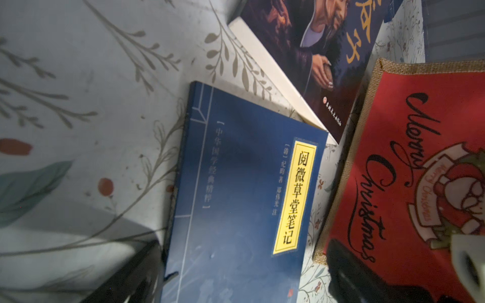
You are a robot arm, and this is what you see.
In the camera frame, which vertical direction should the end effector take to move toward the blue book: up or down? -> up
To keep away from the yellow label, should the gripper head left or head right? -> left
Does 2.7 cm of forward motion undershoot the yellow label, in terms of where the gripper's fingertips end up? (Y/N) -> Y
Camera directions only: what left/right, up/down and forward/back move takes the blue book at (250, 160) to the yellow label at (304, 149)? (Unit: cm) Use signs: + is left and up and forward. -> [-4.5, +0.7, +2.9]
